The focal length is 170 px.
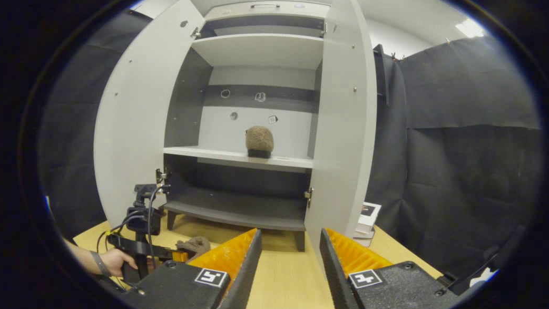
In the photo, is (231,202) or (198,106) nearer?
(231,202)

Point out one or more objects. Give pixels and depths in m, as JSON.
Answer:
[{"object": "floor shoe", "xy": [194, 244], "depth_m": 0.310}, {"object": "cabinet", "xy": [237, 213], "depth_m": 0.465}]

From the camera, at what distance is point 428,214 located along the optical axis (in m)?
0.658

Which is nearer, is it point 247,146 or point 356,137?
point 356,137

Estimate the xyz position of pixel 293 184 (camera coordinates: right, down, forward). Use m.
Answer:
(0.079, 0.142, 0.684)

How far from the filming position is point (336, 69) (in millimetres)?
290

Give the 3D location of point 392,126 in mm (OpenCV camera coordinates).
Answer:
(769, -223, 903)

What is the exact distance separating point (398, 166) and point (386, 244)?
677 mm

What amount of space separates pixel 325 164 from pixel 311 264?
333 mm

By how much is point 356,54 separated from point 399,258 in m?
0.667

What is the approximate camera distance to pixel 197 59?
538 mm

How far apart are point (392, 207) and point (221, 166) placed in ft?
3.738

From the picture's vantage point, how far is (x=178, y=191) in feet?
1.787

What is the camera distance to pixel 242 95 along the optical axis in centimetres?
69.9

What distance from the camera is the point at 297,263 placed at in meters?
0.375

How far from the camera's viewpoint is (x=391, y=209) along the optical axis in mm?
918

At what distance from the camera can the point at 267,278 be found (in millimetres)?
309

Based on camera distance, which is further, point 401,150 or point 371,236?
point 401,150
